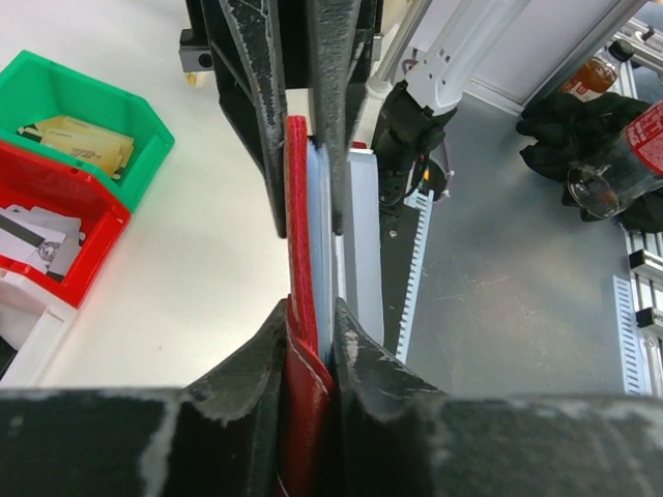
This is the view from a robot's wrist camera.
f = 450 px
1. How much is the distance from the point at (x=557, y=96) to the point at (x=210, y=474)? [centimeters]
93.9 cm.
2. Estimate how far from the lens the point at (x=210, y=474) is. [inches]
1.8 in.
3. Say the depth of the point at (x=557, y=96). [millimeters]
827 mm.
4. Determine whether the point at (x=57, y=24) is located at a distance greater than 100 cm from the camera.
Nope.
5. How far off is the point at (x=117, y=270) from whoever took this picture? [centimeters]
48.6 cm.
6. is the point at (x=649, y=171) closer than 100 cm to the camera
Yep.
